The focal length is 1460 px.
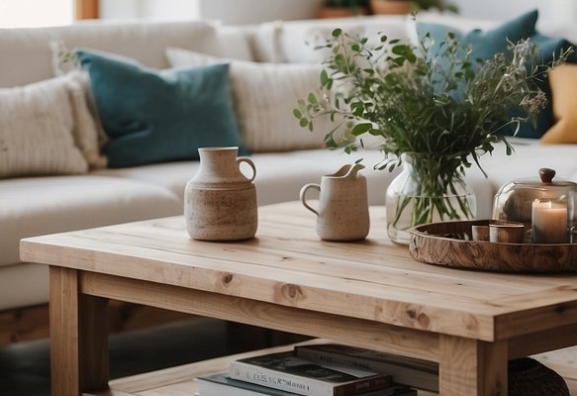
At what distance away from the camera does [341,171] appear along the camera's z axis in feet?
9.32

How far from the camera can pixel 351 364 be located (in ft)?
8.95

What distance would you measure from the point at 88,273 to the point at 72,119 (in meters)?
1.45

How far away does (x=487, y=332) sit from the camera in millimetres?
2144

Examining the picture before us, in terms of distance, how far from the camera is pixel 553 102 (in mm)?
4717

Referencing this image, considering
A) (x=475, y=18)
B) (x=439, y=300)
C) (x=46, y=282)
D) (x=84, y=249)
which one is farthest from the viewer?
(x=475, y=18)

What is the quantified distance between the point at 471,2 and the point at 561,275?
416 cm

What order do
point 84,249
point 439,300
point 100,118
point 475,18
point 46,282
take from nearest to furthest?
1. point 439,300
2. point 84,249
3. point 46,282
4. point 100,118
5. point 475,18

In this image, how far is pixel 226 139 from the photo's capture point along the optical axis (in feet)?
14.4

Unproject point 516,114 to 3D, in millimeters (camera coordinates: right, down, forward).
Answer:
(729, -268, 4656)

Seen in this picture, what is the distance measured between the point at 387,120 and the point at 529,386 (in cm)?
57

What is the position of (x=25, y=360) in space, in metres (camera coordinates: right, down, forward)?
(-0.70, 0.43, 3.90)

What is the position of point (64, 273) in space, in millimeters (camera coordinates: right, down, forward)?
(-434, 147, 2859)

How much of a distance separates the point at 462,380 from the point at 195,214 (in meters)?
0.80

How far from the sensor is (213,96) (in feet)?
14.5

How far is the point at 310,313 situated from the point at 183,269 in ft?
0.84

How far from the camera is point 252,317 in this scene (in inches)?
102

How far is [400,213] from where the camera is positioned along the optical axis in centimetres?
279

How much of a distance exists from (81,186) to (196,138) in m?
0.60

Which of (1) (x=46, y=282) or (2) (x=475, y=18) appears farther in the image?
(2) (x=475, y=18)

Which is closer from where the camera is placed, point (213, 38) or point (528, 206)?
point (528, 206)

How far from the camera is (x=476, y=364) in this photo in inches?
87.1
